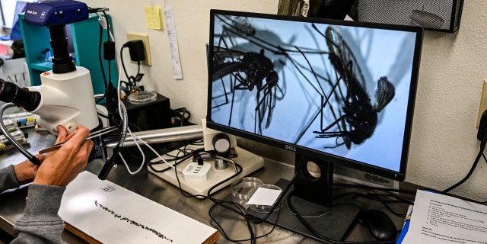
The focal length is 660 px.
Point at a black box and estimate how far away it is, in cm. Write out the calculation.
Position in the image: (149, 114)
Opposite edges: (128, 117), (170, 112)
Span in pixels = sqrt((170 - 128)**2 + (117 - 112)**2) = 42 px
True span ~ 12.7 cm
Depth = focal length * true span / span in pixels = 660 * 12.7 / 42 = 199.6 cm
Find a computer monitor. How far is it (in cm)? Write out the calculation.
Position in the image: (316, 92)
Opposite edges: (209, 56), (412, 121)
Span in pixels = sqrt((412 - 209)**2 + (121 - 56)**2) = 213 px
True span ~ 47.8 cm
Depth = focal length * true span / span in pixels = 660 * 47.8 / 213 = 148.1 cm
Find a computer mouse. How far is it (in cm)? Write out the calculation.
Position in the image: (378, 224)
Opposite edges: (360, 211), (396, 236)
Span in pixels = sqrt((396 - 360)**2 + (236 - 211)**2) = 44 px
True span ~ 9.9 cm
Depth = focal length * true span / span in pixels = 660 * 9.9 / 44 = 148.5 cm
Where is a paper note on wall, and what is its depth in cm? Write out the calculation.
Position in the image: (173, 42)
Opposite edges: (167, 5), (179, 78)
Span in pixels = sqrt((179 - 167)**2 + (78 - 5)**2) = 74 px
True span ~ 22.8 cm
Depth = focal length * true span / span in pixels = 660 * 22.8 / 74 = 203.4 cm
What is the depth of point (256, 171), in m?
1.79
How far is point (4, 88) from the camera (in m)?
1.47
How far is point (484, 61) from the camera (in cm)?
148.6
